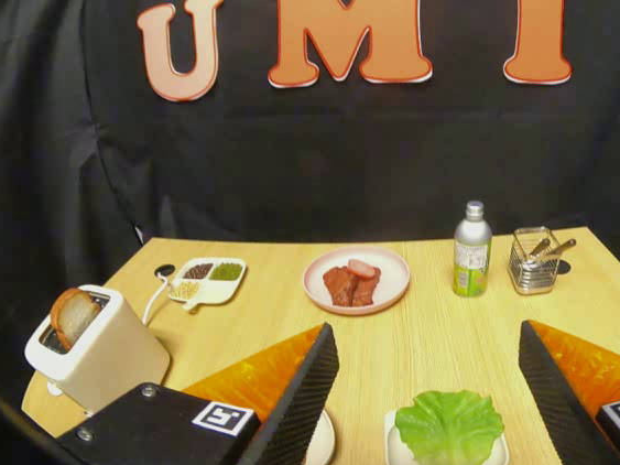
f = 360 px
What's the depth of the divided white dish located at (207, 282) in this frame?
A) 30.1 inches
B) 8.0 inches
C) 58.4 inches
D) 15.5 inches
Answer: A) 30.1 inches
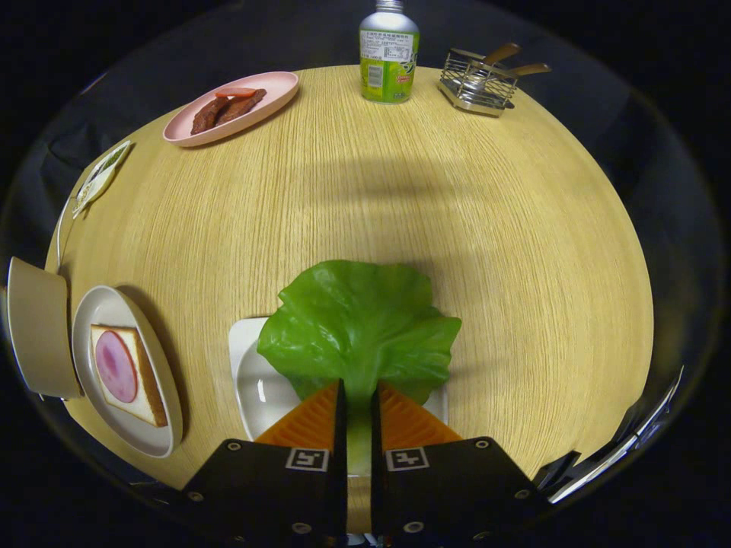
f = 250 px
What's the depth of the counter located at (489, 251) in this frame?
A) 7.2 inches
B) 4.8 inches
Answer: A) 7.2 inches
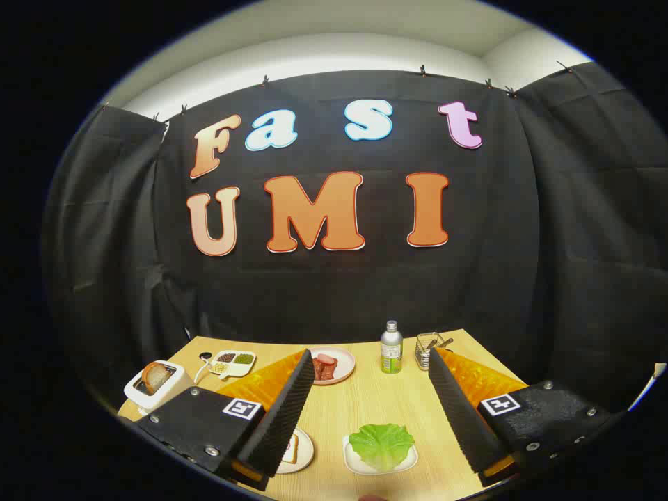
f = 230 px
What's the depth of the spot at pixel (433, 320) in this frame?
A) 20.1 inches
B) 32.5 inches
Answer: B) 32.5 inches
